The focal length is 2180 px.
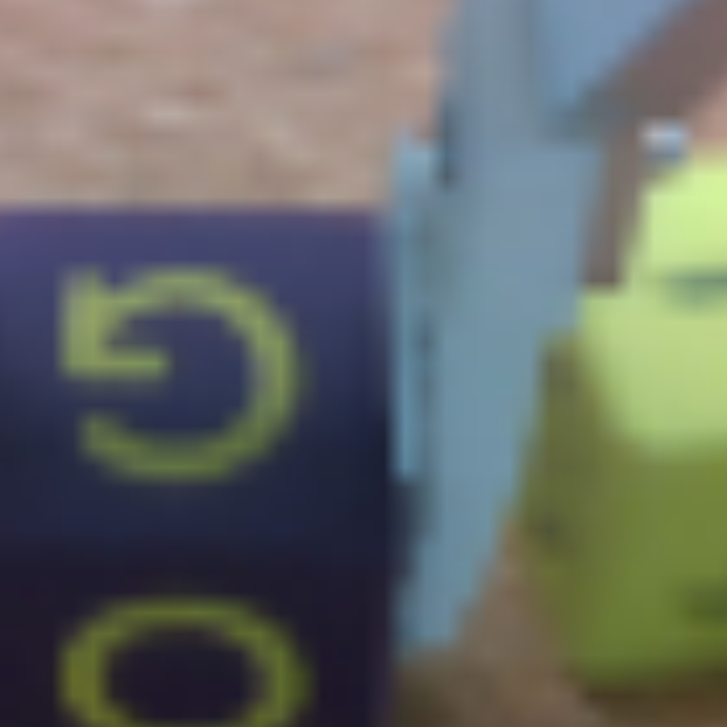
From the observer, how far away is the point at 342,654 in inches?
7.21

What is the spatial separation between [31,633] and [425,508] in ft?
0.11

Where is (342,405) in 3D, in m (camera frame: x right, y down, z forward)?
(-0.002, 0.003, 0.177)

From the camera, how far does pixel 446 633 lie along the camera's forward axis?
194 millimetres

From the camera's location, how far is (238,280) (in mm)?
184

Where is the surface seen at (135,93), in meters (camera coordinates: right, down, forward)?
(-0.026, -0.030, 0.246)

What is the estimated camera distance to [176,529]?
0.17 m

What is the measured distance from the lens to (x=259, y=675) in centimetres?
18.5

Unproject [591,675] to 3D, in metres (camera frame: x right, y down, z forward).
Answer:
(0.021, 0.029, 0.201)

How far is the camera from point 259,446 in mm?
175

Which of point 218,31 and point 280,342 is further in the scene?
point 218,31

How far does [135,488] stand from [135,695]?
0.03 meters

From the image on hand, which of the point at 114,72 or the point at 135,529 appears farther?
the point at 114,72

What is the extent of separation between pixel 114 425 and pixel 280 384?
0.01 metres

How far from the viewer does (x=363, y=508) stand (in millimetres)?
172

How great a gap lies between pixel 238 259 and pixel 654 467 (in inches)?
1.52

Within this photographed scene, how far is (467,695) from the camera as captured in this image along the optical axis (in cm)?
20.1

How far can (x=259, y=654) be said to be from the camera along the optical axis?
0.18 meters

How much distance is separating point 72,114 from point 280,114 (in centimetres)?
2.3

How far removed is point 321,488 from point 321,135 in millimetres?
79
